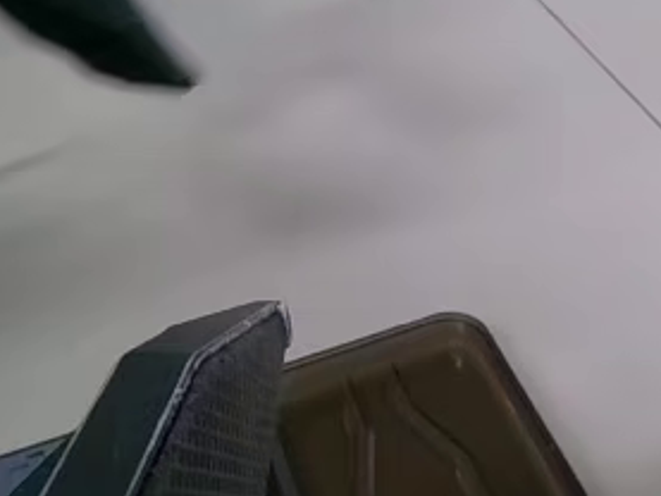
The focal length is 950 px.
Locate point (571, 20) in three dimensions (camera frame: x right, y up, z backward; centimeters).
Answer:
(11.8, 11.2, -45.7)

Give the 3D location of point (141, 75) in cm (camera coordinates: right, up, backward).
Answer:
(-5.0, 4.7, -26.4)

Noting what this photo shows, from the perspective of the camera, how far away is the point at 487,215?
35.9 centimetres

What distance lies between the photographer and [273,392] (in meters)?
0.097

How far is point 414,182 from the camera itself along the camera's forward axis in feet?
1.230

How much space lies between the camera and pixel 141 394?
0.075 meters

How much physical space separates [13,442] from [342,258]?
0.125 meters

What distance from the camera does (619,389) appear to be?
0.294 m

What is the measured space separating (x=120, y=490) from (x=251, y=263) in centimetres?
28.1

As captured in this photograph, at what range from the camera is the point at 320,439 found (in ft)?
0.945

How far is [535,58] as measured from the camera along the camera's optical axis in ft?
1.425

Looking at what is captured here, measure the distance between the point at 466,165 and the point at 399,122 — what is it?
0.039 meters

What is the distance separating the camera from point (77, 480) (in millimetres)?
67

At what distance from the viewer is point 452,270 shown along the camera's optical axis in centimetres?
33.8

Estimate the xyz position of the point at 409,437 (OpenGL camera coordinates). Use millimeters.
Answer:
(24, -58, -285)
